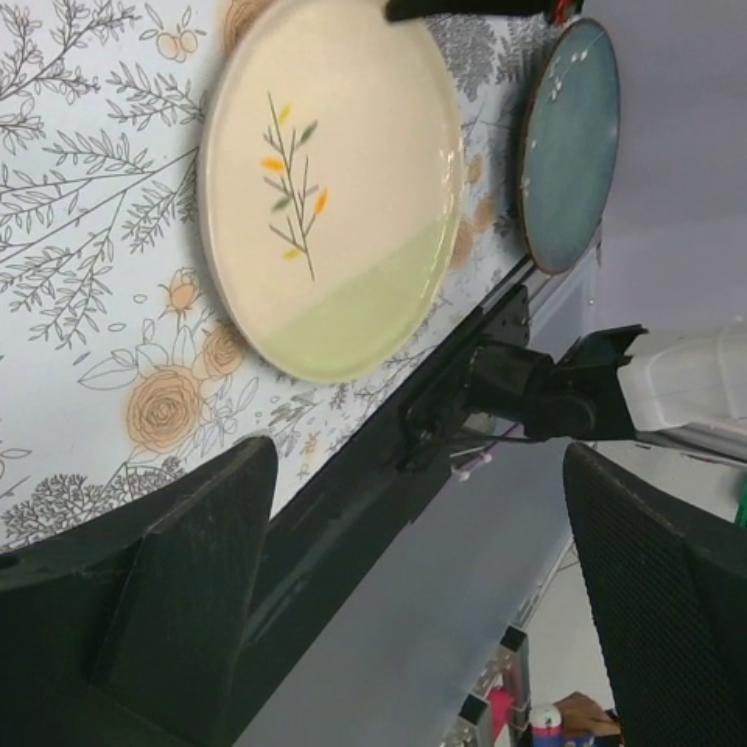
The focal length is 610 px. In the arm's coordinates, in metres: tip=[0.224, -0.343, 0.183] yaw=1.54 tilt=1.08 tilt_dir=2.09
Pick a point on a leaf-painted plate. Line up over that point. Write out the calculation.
Leaf-painted plate: at (330, 171)
Where the gripper would land: (51, 335)
Gap right in the image ≈ 0.160 m
Gap up in the image ≈ 0.050 m
Image right, in the arm's axes = (cos(yaw), sin(yaw)) = (cos(1.54), sin(1.54)) = (0.031, 1.000)
Image up, in the arm's axes = (-sin(yaw), cos(yaw)) = (-1.000, 0.031)
Move = gap right × image right + gap up × image up = 0.160 × (0.031, 1.000) + 0.050 × (-1.000, 0.031) = (-0.045, 0.162) m
Target = tip + move = (0.224, -0.343) + (-0.045, 0.162) = (0.179, -0.181) m
Distance to move = √((-0.045)² + 0.162²) = 0.168 m
Lined up before the move (within 0.02 m)? 0.168 ≥ 0.02, so no
